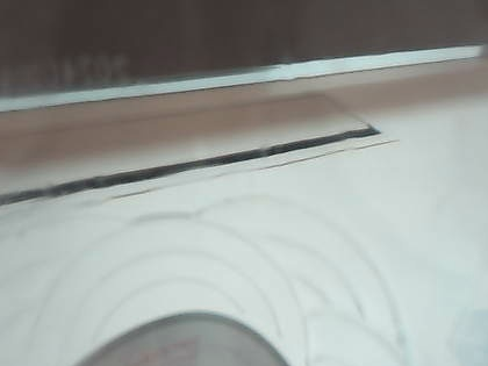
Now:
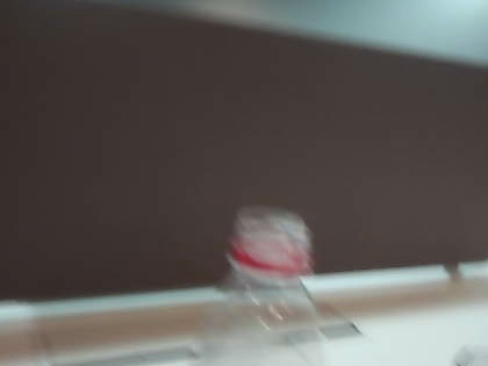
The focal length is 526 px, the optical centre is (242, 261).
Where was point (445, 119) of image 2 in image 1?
out of view
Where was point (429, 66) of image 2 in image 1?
out of view
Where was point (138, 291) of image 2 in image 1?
[47, 84]
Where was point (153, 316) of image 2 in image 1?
[75, 124]
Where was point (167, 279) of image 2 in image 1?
[91, 64]
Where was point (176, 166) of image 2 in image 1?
out of view
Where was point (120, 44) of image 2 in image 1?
out of view
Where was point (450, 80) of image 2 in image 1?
out of view
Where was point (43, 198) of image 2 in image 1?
out of view
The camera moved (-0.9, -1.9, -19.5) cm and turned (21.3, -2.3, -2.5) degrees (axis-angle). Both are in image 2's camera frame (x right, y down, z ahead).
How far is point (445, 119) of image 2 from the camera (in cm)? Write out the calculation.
Match in image 1: out of view, so can't triangulate
Depth: about 78.0 cm
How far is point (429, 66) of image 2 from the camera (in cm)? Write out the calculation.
Match in image 1: out of view, so can't triangulate
Depth: about 73.1 cm
